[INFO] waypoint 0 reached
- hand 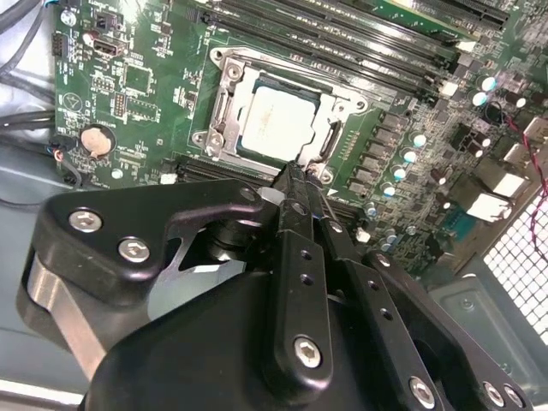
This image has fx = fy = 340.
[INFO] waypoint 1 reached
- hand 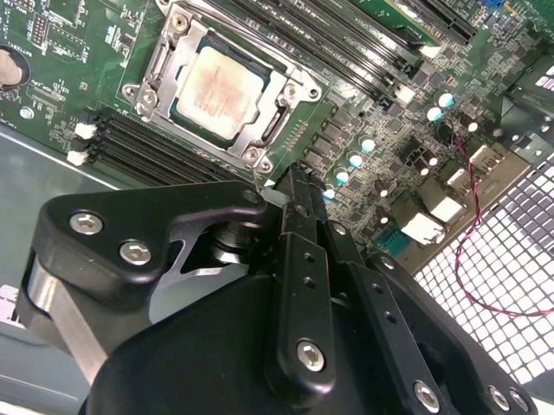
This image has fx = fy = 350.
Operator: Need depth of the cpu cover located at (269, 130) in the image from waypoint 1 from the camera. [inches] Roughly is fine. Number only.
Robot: 8
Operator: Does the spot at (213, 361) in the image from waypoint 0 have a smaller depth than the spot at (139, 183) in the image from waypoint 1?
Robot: Yes.
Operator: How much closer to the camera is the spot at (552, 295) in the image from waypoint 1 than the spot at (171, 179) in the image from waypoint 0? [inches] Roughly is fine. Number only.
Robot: 3
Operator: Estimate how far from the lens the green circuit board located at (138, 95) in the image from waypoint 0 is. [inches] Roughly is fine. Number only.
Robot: 9
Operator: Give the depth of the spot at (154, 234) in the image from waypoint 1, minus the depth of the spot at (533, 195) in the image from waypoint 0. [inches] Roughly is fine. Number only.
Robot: -5
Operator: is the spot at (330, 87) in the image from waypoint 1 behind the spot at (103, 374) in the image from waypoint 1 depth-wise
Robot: Yes.
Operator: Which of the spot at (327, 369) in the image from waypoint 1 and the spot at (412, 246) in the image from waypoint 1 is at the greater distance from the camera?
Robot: spot at (412, 246) in the image from waypoint 1
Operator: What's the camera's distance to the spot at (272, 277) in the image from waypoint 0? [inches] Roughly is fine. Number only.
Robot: 3
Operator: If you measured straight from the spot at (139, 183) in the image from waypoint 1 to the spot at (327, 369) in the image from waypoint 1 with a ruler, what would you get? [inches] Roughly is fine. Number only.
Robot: 8
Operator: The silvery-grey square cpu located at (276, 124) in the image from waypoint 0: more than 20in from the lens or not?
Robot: No.
